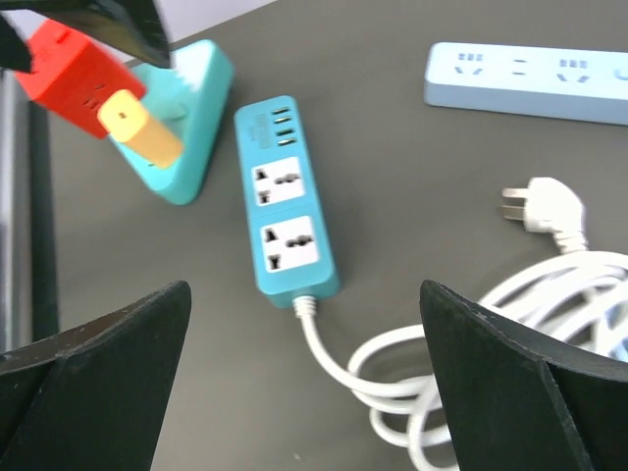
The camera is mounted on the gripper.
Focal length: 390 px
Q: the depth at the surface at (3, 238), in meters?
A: 0.325 meters from the camera.
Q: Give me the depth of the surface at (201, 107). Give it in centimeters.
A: It's 30.0 centimeters away.
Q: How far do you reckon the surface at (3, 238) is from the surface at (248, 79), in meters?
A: Best guess: 0.255 meters.
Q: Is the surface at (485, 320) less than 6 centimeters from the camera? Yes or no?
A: No
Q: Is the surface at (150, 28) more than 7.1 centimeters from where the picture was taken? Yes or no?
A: Yes
